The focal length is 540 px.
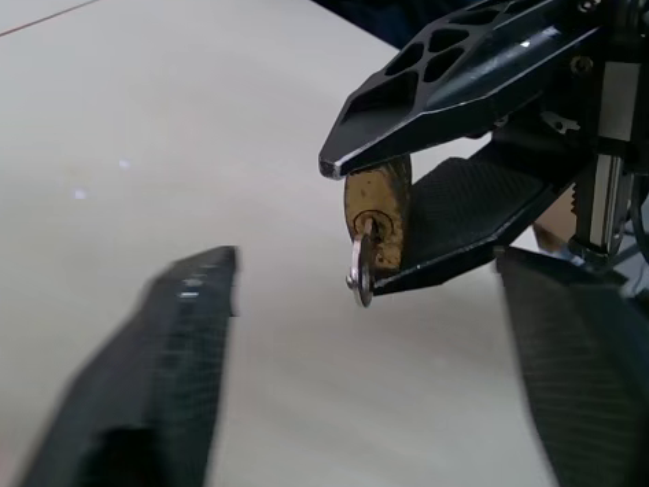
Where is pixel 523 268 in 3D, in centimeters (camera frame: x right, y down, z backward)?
(3.5, 0.4, -9.5)

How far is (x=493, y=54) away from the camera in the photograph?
0.338 feet

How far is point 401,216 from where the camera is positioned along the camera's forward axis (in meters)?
0.11

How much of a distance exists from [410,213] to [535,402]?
0.178ft

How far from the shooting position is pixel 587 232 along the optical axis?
0.15m

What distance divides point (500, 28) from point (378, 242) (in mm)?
49

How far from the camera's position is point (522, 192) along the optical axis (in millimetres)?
130

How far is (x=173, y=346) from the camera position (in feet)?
0.22

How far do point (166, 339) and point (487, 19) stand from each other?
0.10 m

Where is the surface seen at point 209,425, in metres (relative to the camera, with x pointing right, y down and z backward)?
(-0.016, 0.026, -0.077)

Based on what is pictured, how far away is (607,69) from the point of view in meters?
0.12

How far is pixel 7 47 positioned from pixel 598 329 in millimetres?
309

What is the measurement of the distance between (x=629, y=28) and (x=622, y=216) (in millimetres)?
52

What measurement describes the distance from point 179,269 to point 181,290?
1.1 cm

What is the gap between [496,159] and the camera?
14.4cm

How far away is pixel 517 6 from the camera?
0.11 meters

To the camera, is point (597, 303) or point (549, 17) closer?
point (597, 303)

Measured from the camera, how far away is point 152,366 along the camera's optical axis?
0.07 metres

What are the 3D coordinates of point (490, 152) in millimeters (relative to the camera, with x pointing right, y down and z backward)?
(45, -25, -147)
